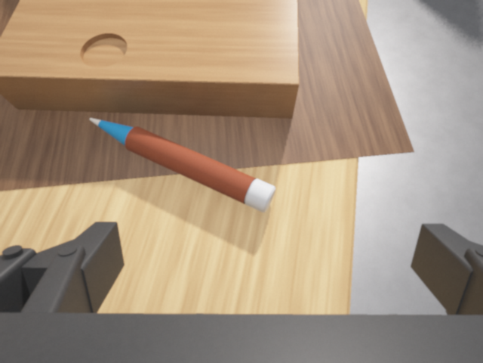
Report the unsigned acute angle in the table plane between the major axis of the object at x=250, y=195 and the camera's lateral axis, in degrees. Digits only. 27
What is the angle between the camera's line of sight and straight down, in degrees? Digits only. 24
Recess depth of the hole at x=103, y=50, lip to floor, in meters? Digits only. 0.004
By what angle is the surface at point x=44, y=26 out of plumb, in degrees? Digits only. 90
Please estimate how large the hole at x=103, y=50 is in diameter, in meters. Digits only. 0.029
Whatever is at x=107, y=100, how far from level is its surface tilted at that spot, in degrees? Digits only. 90
